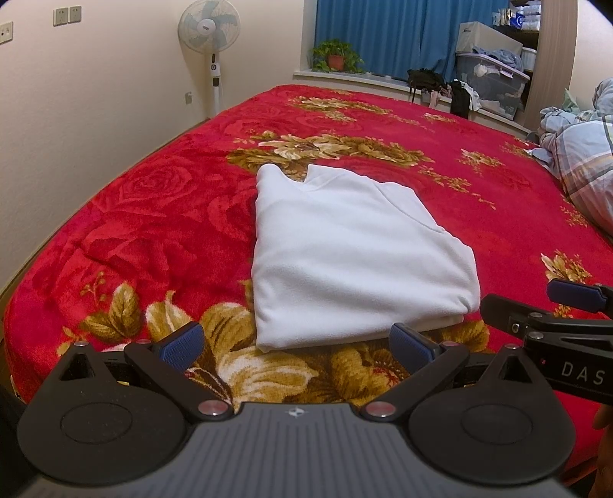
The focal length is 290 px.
How far away does the spot at <152, 61> sit from the point where this was shot?
Answer:
128.7 cm
Is the spot at <492, 209> less than 80 cm from the camera? True or false?
Answer:
True
In three-dimensional space, how far apart are the spot at <300, 459> and the spot at <355, 51>?
Answer:
283.3 cm
